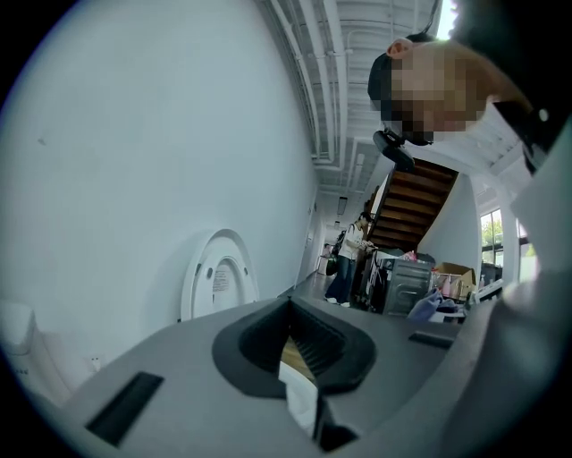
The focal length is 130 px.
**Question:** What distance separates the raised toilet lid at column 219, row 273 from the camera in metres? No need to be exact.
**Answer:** About 0.5 m.

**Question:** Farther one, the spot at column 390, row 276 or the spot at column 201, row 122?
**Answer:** The spot at column 390, row 276.

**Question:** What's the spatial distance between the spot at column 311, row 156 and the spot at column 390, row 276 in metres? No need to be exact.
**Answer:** About 2.0 m.

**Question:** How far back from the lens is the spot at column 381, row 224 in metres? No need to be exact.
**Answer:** About 2.5 m.

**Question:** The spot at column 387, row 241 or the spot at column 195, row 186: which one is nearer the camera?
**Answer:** The spot at column 195, row 186.

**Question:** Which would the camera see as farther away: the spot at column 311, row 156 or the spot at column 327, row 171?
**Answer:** The spot at column 327, row 171.

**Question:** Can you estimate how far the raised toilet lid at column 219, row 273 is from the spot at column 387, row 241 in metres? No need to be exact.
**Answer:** About 3.5 m.

